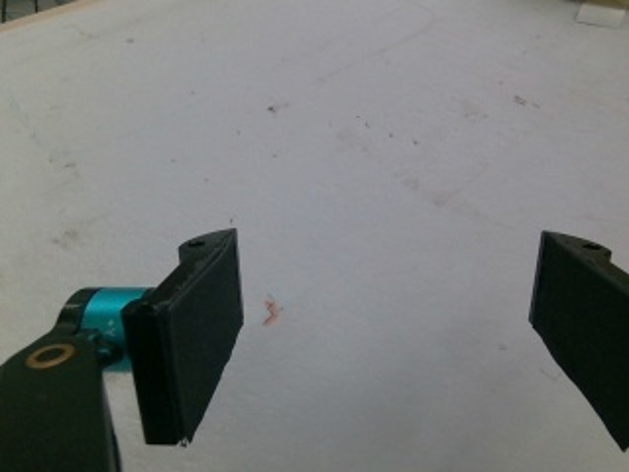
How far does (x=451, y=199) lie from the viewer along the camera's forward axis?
199mm

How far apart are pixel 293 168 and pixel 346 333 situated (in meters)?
0.10

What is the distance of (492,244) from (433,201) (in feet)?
0.11

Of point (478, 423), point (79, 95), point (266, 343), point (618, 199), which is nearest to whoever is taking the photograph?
point (478, 423)

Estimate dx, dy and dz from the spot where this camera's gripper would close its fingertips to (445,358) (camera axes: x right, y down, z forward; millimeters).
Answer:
(29, 37, 38)

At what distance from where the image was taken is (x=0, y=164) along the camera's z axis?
0.25 m

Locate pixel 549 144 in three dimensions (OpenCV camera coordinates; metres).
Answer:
(0.125, -0.049, 0.218)

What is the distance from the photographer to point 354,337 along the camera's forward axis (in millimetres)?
160

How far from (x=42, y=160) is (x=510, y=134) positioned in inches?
10.18

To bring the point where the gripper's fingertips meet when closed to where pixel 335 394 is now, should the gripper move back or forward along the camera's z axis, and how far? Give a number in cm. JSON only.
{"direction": "forward", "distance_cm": 3.5}

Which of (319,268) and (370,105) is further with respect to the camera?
(370,105)

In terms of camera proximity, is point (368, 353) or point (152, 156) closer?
point (368, 353)

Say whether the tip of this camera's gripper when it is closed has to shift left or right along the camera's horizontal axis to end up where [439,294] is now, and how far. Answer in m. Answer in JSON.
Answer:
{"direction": "right", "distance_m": 0.032}

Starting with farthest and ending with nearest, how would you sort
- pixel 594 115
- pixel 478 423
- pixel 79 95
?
pixel 79 95 → pixel 594 115 → pixel 478 423

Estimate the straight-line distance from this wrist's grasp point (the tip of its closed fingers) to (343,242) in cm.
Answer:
7.7

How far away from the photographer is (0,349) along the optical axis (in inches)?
6.75

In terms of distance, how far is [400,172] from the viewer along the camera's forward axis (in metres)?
0.21

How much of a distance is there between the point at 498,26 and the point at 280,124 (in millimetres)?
190

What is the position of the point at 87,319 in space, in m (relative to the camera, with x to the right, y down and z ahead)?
(-0.041, 0.015, 0.080)

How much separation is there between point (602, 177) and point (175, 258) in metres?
0.21

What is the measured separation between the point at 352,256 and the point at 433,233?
3.8cm

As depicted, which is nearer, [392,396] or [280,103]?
[392,396]

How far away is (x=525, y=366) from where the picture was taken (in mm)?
146

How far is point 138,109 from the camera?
0.890 feet

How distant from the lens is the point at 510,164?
21.1cm

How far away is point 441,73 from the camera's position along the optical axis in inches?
10.60

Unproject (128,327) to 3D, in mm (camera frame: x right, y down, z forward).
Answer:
(-30, 15, 72)
